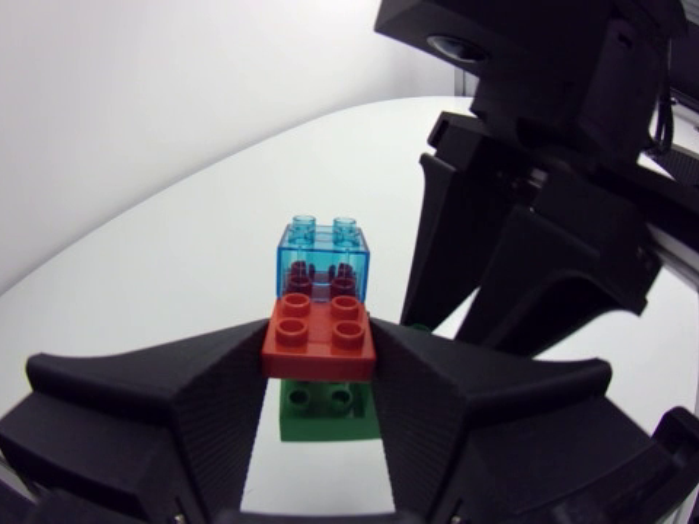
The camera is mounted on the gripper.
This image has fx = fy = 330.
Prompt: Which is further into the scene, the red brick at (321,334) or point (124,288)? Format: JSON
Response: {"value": "point (124,288)"}

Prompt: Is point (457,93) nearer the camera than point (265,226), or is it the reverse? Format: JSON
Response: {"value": "point (265,226)"}

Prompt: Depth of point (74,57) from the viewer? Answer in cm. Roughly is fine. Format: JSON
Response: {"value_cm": 32}

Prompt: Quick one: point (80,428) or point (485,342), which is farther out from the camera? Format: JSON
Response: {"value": "point (485,342)"}

